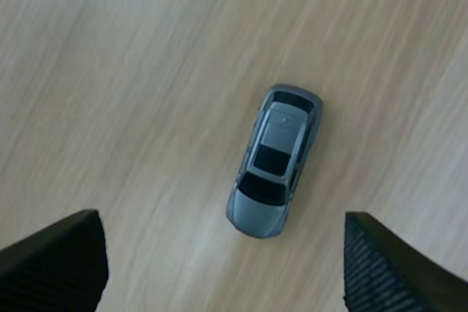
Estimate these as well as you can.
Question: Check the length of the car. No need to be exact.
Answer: Approximately 7cm.

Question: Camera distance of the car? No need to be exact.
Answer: Approximately 18cm.

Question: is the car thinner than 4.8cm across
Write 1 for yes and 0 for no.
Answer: 1

